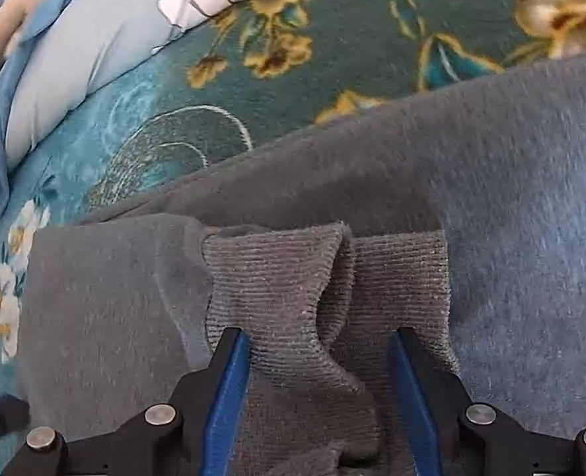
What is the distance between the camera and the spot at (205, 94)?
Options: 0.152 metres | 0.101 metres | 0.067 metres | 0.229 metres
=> 0.229 metres
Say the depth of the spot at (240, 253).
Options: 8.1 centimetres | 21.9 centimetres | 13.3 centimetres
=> 13.3 centimetres
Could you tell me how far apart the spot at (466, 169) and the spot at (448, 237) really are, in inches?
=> 0.9 inches
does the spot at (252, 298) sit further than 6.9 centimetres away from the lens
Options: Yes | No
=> Yes
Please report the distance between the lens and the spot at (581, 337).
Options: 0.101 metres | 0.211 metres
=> 0.101 metres
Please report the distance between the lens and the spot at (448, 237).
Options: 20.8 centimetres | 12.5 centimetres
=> 12.5 centimetres
